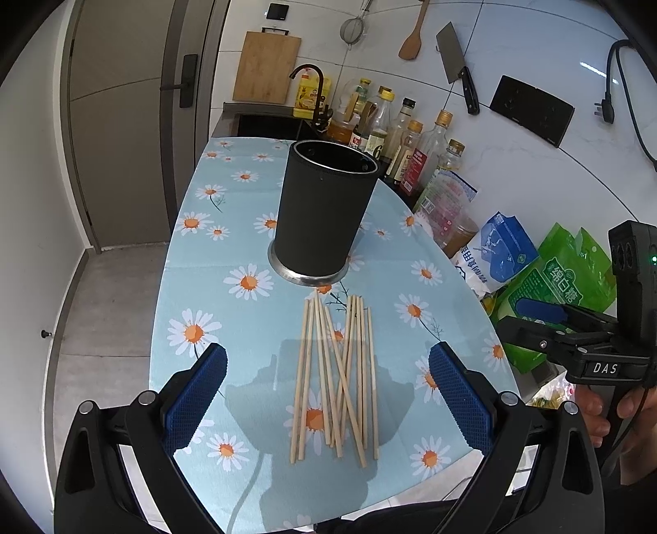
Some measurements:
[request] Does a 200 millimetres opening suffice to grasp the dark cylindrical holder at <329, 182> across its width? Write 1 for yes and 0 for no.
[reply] 1
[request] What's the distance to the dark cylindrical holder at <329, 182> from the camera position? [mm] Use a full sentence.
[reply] Along the camera's viewing axis, the dark cylindrical holder at <329, 182> is 238 millimetres out.
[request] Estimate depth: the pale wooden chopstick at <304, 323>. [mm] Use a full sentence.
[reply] The pale wooden chopstick at <304, 323> sits 292 millimetres from the camera.
